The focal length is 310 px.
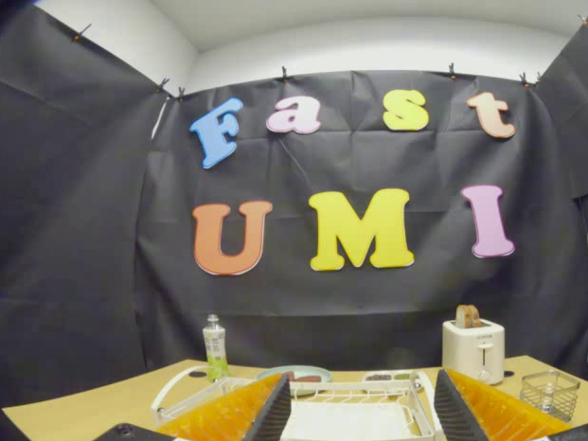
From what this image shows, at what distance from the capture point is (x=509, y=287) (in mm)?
846

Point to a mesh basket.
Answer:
[549, 394]

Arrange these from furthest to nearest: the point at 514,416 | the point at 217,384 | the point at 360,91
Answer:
the point at 360,91 → the point at 217,384 → the point at 514,416

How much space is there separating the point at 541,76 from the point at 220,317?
1935 millimetres

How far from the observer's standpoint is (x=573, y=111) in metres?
0.79

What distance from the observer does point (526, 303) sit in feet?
2.65

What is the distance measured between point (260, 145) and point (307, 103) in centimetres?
29.3

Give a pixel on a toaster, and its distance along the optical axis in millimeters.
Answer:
(473, 348), 526 millimeters

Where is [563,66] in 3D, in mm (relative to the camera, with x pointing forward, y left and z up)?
(769, -1094, 883)

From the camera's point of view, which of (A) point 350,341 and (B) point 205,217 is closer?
(A) point 350,341

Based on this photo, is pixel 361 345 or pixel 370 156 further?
pixel 370 156

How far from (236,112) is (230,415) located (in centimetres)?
138.2

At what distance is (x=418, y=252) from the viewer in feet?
3.14

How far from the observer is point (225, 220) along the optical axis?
3.670 feet

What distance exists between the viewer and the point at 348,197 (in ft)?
3.50

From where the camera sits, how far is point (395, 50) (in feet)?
4.43

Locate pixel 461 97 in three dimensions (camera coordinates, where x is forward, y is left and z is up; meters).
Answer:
(1.144, -0.714, 0.683)

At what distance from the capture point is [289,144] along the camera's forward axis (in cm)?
117.8

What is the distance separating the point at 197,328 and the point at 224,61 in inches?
65.38
